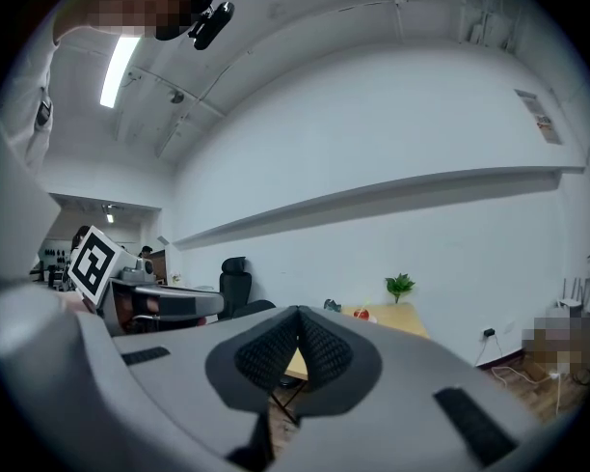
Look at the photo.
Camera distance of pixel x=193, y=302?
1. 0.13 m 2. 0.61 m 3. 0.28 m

1. 0.13 m

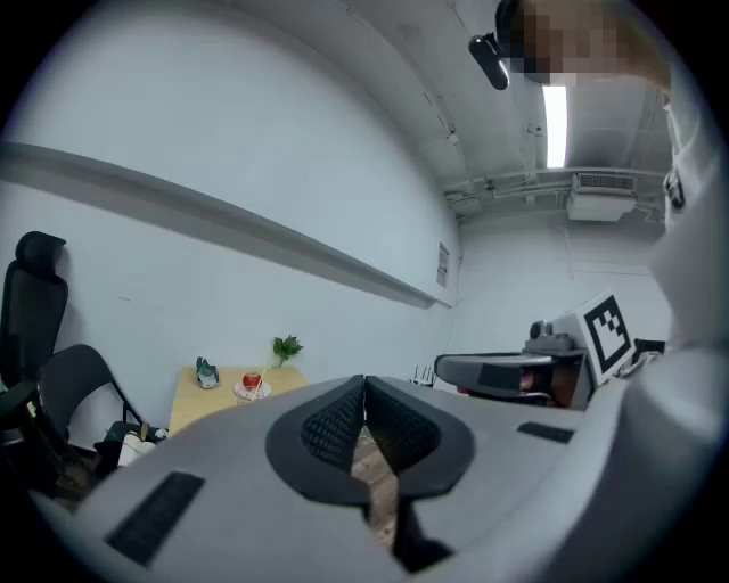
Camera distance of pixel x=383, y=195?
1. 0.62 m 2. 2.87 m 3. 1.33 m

3. 1.33 m

